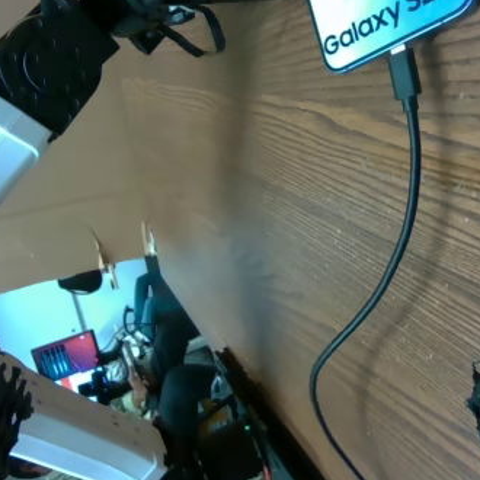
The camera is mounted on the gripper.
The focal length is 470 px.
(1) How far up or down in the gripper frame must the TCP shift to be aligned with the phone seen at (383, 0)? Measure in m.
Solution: up by 0.073 m
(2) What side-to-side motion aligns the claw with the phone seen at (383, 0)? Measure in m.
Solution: right by 0.053 m
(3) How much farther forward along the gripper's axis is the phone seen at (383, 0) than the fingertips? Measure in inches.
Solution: 5.9 in
